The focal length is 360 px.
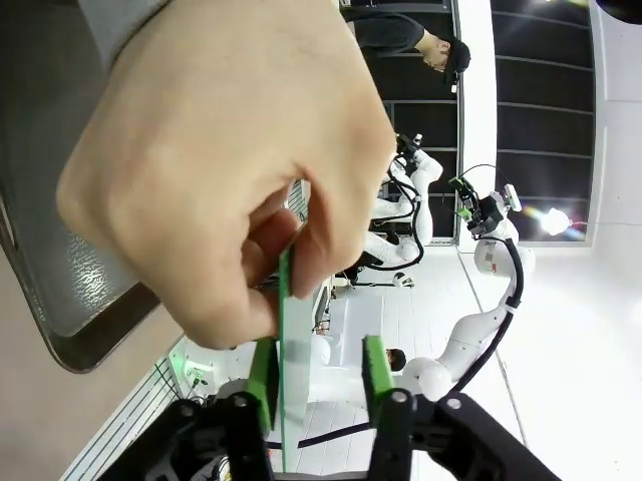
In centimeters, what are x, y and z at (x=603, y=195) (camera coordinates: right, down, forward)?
(448.8, -78.7, 449.0)

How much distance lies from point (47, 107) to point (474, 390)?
10.586 feet

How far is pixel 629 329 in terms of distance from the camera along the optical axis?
9.491 feet

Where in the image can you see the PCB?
[292,351]

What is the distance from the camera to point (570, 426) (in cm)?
210.2

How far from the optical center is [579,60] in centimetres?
416.3

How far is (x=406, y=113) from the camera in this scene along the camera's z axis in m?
5.405

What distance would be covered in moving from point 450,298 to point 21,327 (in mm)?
4568

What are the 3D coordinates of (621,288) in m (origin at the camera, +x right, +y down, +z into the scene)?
(4.002, 0.573, 3.620)

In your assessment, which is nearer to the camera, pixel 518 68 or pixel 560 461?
pixel 560 461

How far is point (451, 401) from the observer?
10.3cm

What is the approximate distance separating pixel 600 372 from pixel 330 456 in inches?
101.02

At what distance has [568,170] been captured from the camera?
4.835 meters

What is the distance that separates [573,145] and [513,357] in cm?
386.0

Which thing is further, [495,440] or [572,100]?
[572,100]

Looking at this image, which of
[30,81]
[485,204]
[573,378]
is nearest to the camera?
[30,81]

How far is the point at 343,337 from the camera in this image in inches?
90.36

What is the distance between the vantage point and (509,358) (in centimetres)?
299.9
